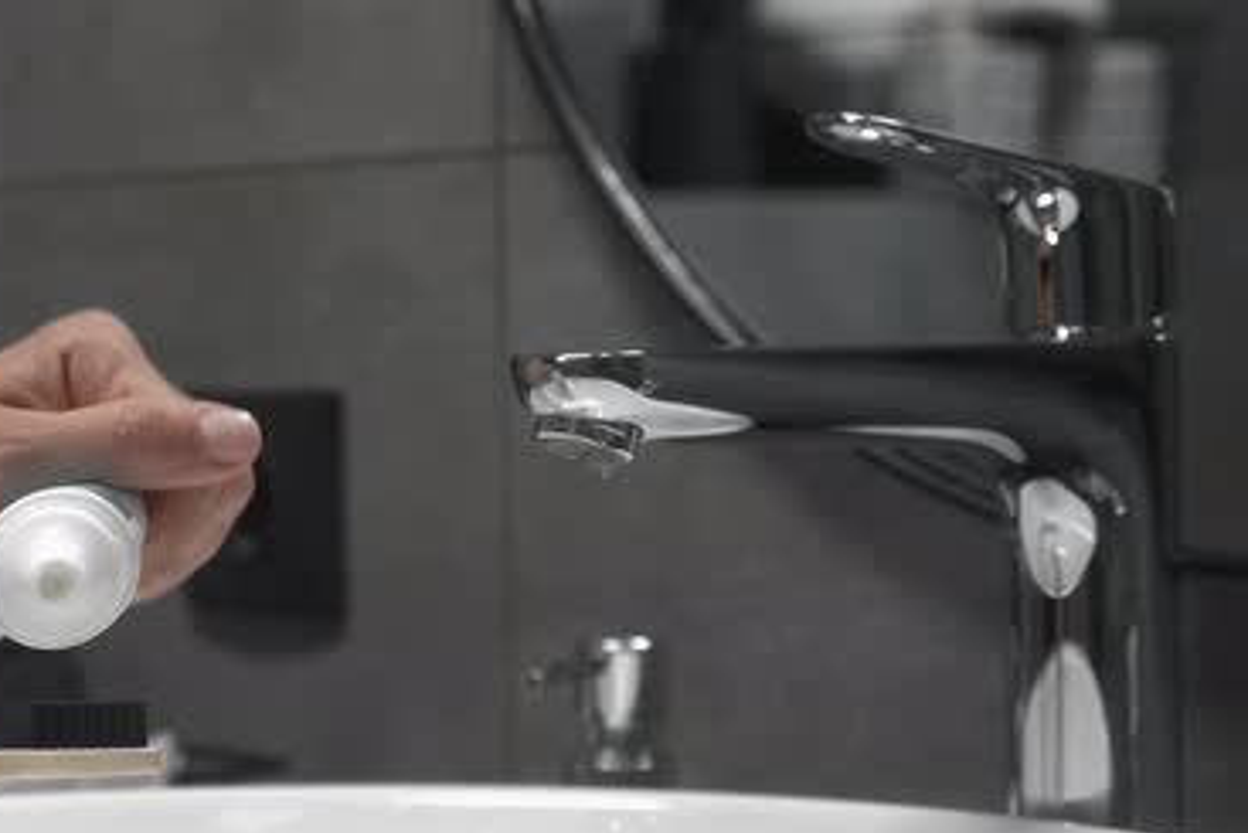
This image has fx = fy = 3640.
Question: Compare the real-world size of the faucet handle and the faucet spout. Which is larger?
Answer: The faucet spout.

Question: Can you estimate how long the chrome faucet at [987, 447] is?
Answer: Roughly 18.5 centimeters.

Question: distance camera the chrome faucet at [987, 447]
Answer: Roughly 85.5 centimeters.

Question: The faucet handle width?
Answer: Roughly 3.7 centimeters.

